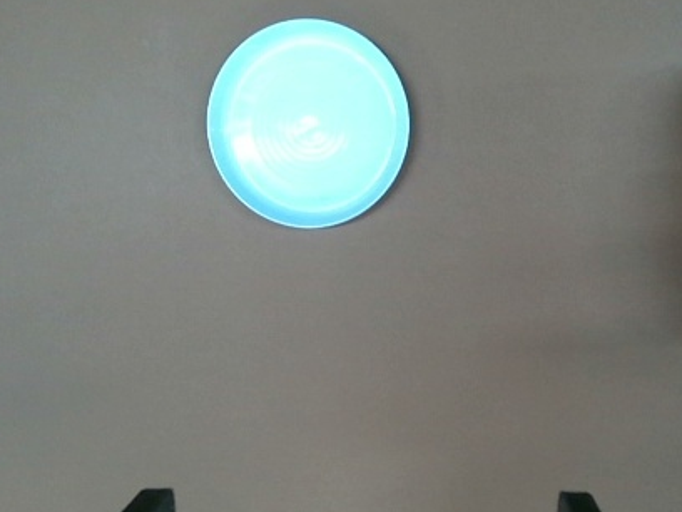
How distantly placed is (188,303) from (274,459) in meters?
0.18

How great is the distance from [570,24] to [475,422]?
0.38 metres

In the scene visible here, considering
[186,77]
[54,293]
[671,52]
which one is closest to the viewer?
[671,52]

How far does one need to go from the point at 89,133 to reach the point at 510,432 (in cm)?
49.8

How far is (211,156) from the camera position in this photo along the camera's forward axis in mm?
632

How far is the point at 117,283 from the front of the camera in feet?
2.16

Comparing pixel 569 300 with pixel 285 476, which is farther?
pixel 285 476

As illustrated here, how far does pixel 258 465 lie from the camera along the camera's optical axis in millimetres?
659

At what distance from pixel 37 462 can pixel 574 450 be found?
1.799ft

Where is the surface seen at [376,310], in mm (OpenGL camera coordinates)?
(36, -53, -625)

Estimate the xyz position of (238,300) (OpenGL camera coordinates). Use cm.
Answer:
(-9.8, -4.4, -64.3)

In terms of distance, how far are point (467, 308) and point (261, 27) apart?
0.32m

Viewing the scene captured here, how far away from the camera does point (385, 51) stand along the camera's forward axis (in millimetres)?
598

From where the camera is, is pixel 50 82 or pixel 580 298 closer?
pixel 580 298

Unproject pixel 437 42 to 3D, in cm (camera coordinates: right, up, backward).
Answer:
(8.8, 19.3, -59.0)

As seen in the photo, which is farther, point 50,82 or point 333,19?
point 50,82

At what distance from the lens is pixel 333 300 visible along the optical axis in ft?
2.06

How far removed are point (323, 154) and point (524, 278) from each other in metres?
0.22

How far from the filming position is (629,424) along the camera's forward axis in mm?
600

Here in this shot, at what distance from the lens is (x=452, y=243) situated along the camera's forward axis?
1.993 feet

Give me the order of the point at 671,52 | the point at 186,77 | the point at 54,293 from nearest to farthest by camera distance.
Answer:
the point at 671,52, the point at 186,77, the point at 54,293

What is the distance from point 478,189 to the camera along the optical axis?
23.57 inches

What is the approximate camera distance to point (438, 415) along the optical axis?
0.63 m
